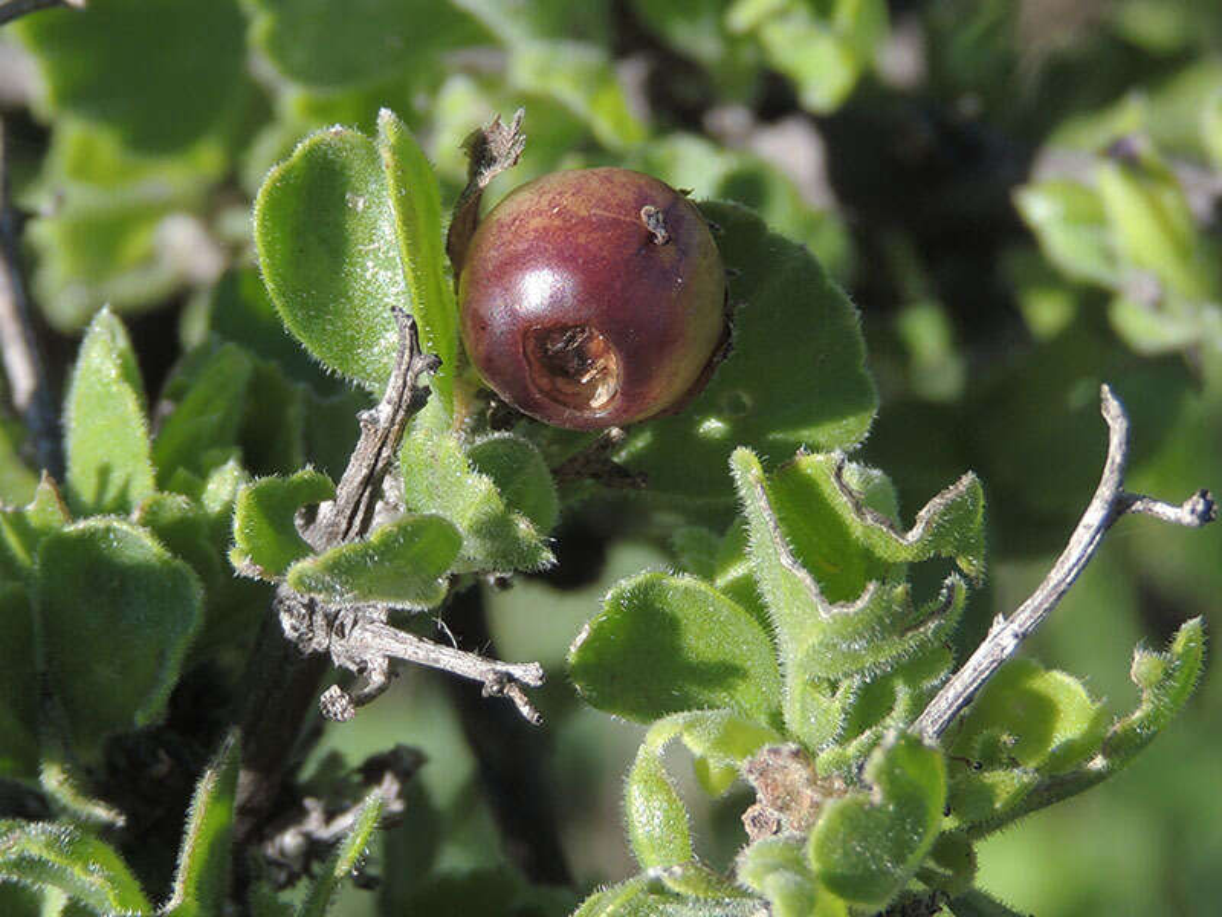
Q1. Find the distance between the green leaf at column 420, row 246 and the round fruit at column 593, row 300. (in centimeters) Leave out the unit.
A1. 0.6

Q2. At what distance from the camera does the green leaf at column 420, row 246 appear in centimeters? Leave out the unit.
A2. 7.4

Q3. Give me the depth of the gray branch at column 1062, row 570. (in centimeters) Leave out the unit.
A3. 7.2

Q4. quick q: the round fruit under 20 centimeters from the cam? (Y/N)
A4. Y

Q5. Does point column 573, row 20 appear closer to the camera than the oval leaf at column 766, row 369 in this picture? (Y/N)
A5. N

